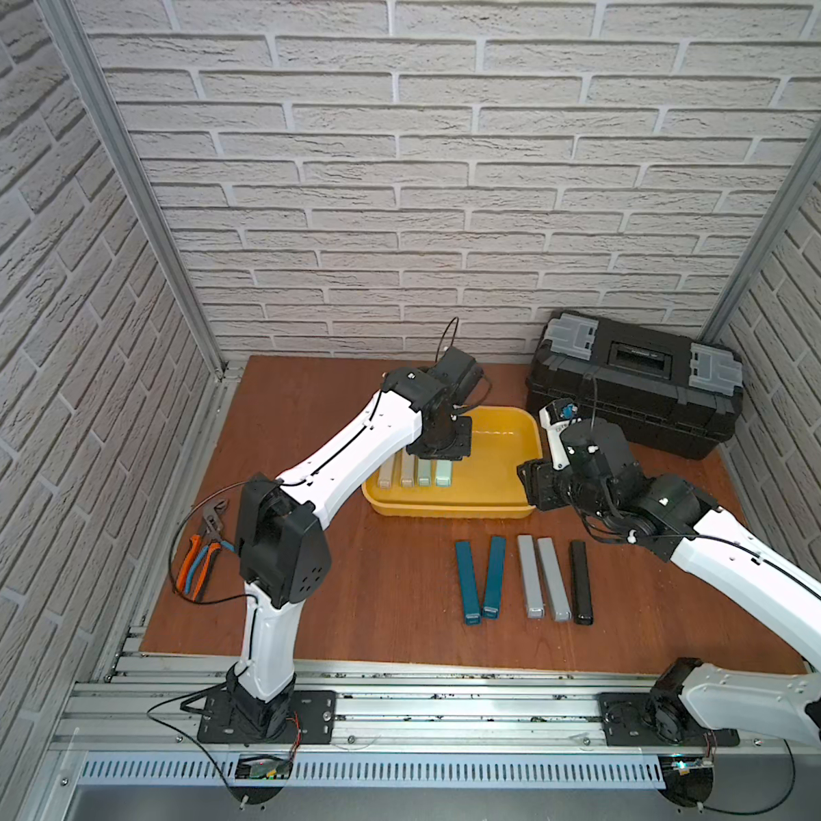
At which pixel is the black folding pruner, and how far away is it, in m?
(579, 550), 0.901 m
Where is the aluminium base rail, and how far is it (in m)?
(150, 721), 0.679 m
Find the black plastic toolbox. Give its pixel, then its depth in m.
(677, 395), 0.957 m
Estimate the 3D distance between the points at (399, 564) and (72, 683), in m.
0.543
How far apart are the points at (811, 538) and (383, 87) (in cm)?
105.6
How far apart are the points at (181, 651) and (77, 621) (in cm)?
16.4
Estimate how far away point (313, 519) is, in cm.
48.4
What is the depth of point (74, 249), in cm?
75.8
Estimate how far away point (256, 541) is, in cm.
52.5
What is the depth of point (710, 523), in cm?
50.1
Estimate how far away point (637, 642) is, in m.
0.828
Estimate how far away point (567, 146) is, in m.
0.866
